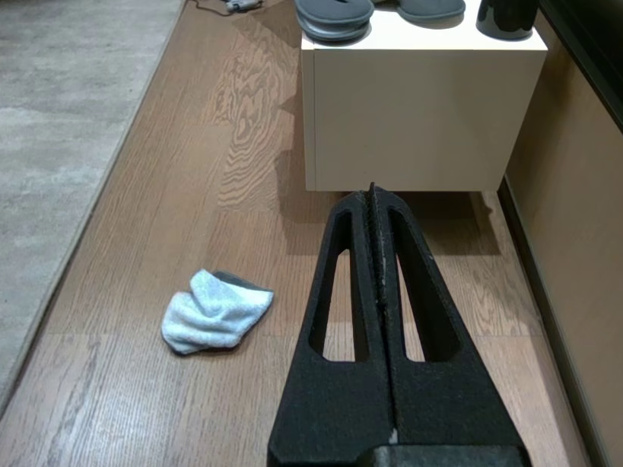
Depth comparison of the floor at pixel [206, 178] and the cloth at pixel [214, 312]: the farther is the floor.
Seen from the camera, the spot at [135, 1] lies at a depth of 175.1 cm.
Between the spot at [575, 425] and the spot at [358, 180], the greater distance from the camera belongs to the spot at [358, 180].
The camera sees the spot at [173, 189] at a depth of 111.3 cm.
